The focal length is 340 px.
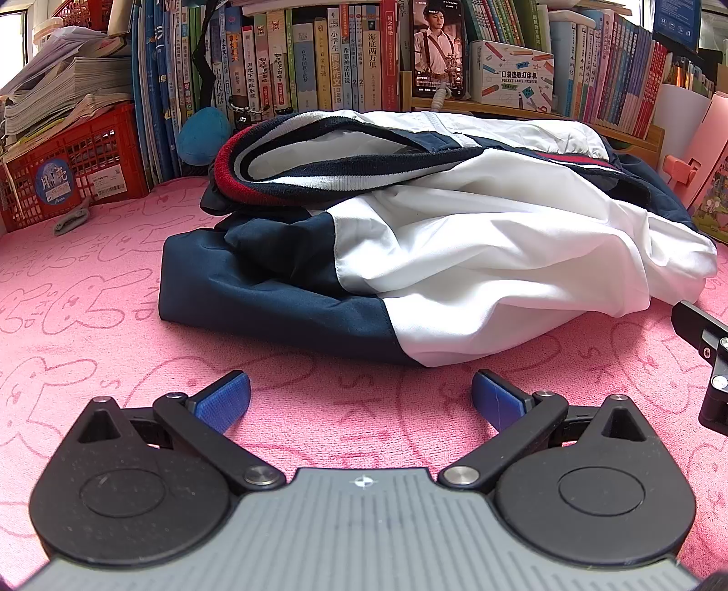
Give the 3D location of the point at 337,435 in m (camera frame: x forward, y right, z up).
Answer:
(0.131, -0.010, -0.059)

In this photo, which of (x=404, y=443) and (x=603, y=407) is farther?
(x=404, y=443)

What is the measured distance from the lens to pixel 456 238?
0.149 meters

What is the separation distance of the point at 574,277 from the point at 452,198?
0.078 meters

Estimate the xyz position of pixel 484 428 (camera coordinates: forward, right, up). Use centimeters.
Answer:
(13.1, 5.2, -5.8)

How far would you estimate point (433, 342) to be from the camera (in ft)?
0.432

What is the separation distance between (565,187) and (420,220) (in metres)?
0.089

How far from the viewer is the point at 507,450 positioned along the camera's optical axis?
66 millimetres

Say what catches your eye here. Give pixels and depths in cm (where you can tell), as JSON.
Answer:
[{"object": "cloth", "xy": [91, 296], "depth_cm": 20.8}, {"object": "crate", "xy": [68, 177]}, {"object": "jacket", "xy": [455, 237], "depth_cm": 15.0}]

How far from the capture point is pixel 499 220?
5.83 inches

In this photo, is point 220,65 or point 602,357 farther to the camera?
point 220,65

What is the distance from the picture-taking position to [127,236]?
11.31 inches

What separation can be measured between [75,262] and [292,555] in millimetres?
361

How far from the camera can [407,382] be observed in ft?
0.502

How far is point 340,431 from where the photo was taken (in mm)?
133

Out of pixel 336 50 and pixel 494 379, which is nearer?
pixel 494 379

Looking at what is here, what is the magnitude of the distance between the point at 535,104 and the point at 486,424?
45.1 centimetres

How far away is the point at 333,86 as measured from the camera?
1.296 feet
